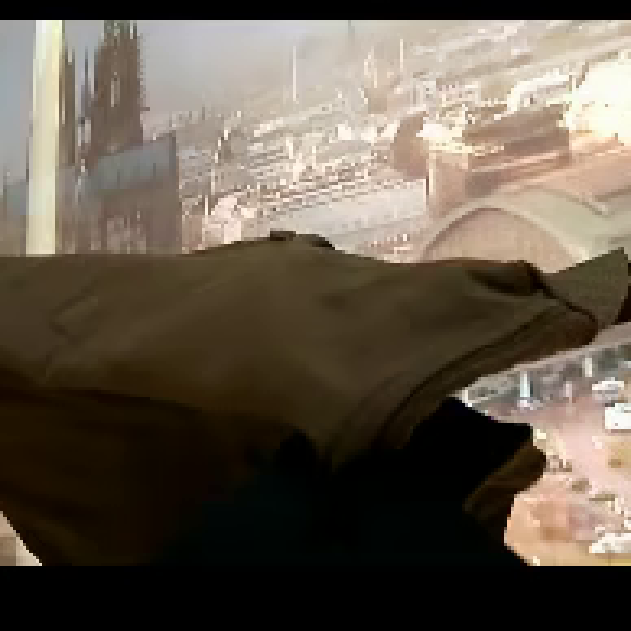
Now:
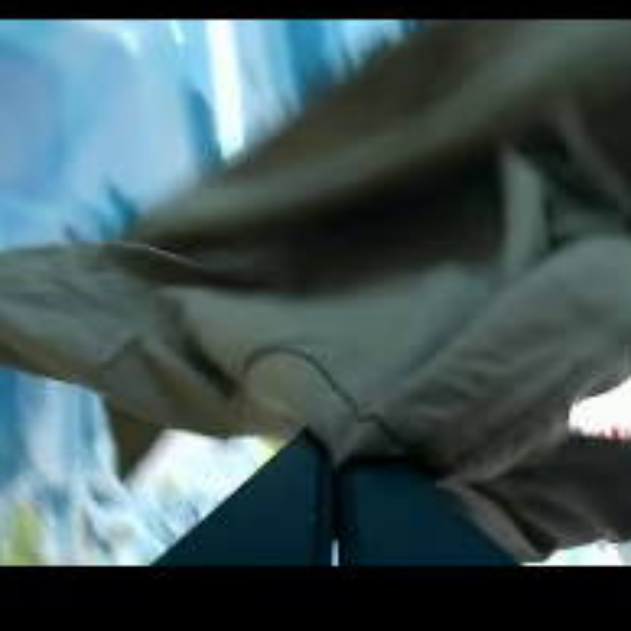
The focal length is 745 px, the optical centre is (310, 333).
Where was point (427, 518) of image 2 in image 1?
on the gripper
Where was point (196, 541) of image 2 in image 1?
on the gripper
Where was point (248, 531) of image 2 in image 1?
on the gripper
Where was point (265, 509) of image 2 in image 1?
on the gripper
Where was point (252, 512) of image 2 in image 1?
on the gripper
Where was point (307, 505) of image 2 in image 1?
on the gripper
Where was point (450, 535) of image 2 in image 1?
on the gripper
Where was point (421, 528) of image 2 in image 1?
on the gripper
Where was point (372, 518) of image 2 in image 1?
on the gripper
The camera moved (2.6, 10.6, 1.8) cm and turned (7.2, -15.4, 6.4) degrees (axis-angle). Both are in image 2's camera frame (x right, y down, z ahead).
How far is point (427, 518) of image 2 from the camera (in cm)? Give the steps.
In image 1: it moves with the camera, so can't triangulate
Depth ≈ 11.5 cm
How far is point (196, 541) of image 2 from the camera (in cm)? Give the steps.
In image 1: it moves with the camera, so can't triangulate
Depth ≈ 10.7 cm
